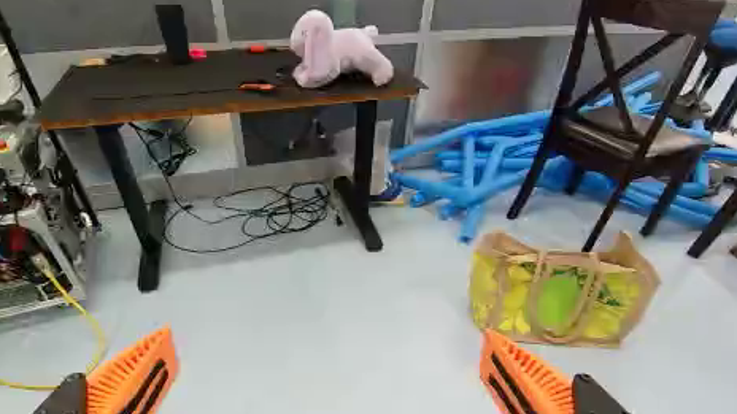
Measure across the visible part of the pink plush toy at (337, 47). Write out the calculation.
Real size ≈ 25.0 cm
Endpoints: (291, 50), (375, 46)
Apparent size = √((375 − 291)² + (50 − 46)²) = 84 px
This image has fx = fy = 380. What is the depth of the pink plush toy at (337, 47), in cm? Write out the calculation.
Depth = focal length × real size ÷ apparent size = 380 × 25.0 ÷ 84 = 113.1 cm
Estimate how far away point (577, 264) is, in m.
1.14
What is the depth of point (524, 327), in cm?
122.4
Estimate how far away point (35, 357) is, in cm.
114.5
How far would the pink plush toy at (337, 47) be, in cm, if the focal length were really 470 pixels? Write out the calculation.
Depth = focal length × real size ÷ apparent size = 470 × 25.0 ÷ 84 = 139.9 cm
